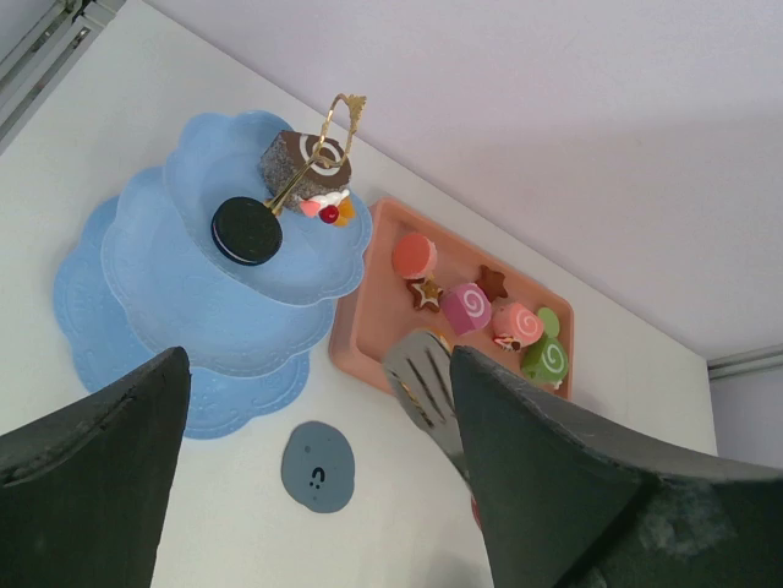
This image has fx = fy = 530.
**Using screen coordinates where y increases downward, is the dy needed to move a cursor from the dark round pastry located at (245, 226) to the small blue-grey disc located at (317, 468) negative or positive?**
Positive.

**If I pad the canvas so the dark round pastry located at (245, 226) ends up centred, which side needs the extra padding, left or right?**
Left.

